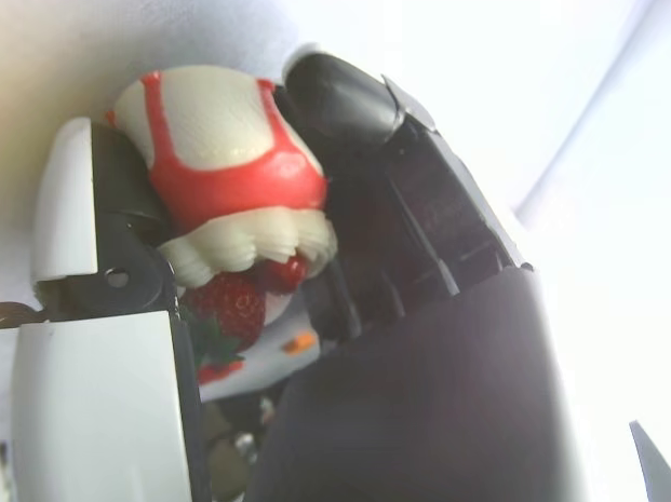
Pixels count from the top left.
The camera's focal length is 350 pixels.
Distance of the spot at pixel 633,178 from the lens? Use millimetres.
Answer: 282 millimetres or so.
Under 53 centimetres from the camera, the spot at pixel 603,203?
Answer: yes
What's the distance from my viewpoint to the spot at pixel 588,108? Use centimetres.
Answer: About 27.7 centimetres.
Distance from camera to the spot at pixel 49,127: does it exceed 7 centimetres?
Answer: yes
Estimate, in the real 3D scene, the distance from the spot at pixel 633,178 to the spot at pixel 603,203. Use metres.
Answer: I'd say 0.048 metres.
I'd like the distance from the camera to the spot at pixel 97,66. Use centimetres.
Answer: Close to 10.4 centimetres.
